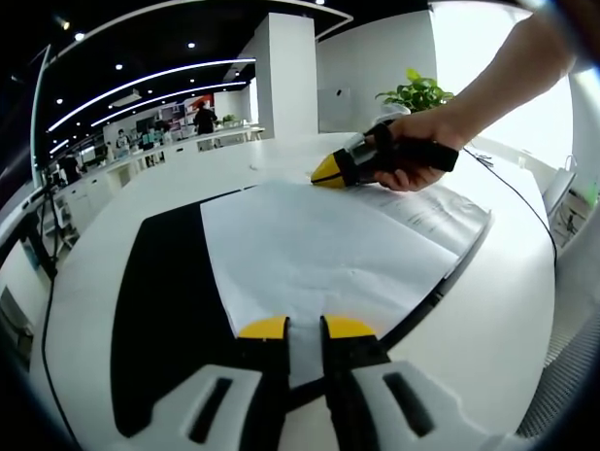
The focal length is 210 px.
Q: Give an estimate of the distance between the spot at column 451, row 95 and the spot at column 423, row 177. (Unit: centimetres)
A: around 77.2 cm
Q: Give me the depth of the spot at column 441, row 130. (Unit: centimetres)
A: around 18.6 cm
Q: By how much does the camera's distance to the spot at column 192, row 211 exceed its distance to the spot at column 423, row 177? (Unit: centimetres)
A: around 5.6 cm
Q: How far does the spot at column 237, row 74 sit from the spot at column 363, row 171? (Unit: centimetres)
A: around 716.2 cm
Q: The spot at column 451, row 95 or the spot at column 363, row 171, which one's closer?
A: the spot at column 363, row 171
